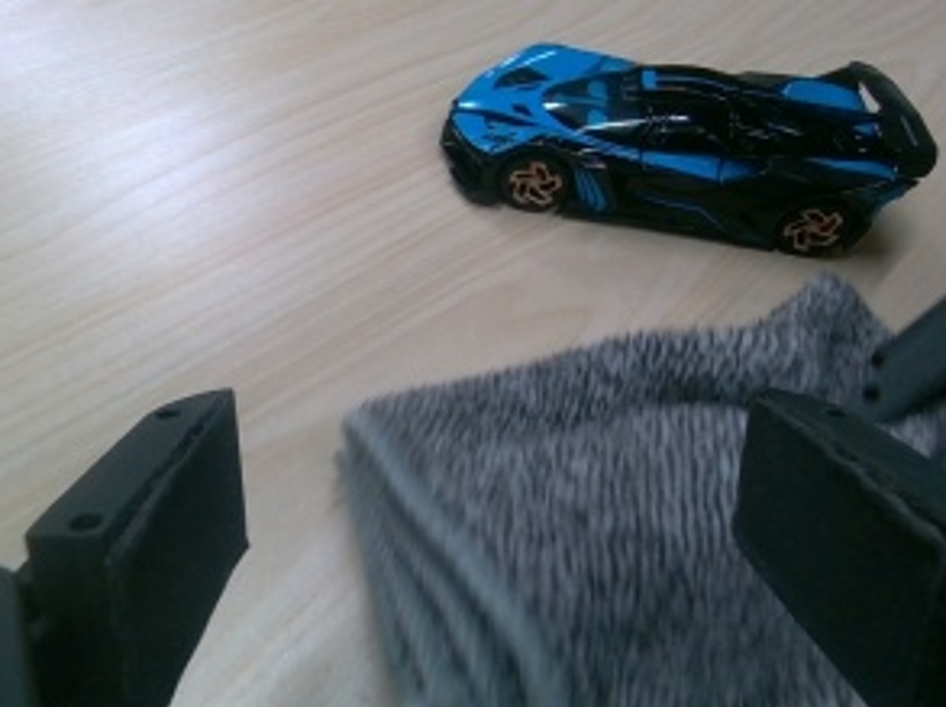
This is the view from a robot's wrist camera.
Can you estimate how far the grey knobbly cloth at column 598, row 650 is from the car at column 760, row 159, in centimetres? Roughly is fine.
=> The Euclidean distance from the car at column 760, row 159 to the grey knobbly cloth at column 598, row 650 measures 16 cm.
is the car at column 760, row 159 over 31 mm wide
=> Yes
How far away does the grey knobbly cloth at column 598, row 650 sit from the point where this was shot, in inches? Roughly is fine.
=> The grey knobbly cloth at column 598, row 650 is at a depth of 5 in.
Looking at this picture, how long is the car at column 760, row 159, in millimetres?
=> At its longest, the car at column 760, row 159 measures roughly 148 mm.
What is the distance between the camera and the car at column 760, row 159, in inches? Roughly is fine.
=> The estimated depth of the car at column 760, row 159 from the camera is 8 in.
